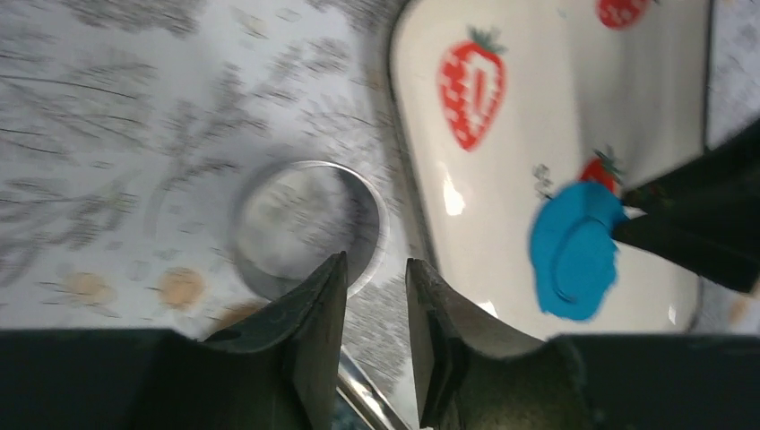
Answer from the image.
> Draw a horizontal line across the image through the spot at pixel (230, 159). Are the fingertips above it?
no
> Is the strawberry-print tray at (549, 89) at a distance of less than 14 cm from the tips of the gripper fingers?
no
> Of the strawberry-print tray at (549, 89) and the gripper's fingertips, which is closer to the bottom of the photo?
the gripper's fingertips
